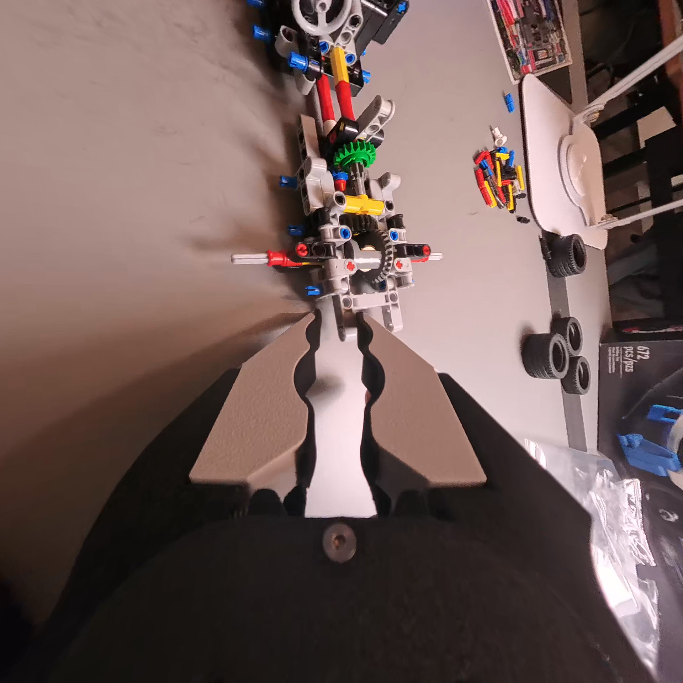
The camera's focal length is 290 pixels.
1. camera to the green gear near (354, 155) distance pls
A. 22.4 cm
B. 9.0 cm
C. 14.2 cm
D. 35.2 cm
C.
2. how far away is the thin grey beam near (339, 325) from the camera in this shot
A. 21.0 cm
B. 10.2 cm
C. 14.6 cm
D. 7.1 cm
C.
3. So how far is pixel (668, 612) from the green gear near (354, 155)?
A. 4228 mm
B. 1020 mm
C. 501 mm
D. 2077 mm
C.
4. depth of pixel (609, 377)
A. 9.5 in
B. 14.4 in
B.
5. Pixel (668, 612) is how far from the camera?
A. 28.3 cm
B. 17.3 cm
A.
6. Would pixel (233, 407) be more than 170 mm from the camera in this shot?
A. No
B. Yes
A.
